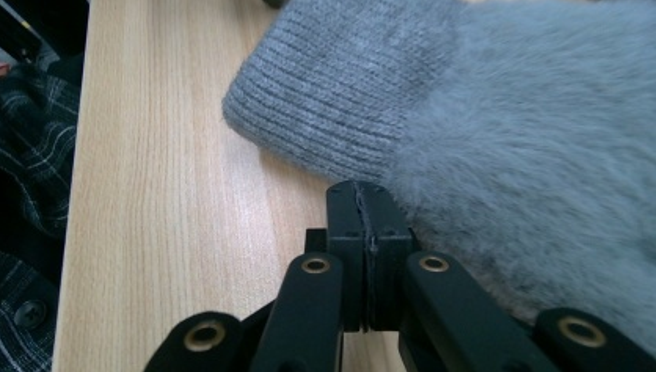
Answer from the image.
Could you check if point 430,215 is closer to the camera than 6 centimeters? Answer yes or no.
No.
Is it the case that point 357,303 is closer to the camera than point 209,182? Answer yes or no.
Yes.
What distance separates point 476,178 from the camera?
Roughly 10.1 centimeters.
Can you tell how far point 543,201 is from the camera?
Roughly 9.4 centimeters.
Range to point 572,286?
Roughly 8.7 centimeters.
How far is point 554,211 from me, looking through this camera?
Roughly 9.3 centimeters.
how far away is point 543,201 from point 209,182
Roughly 11.6 centimeters.
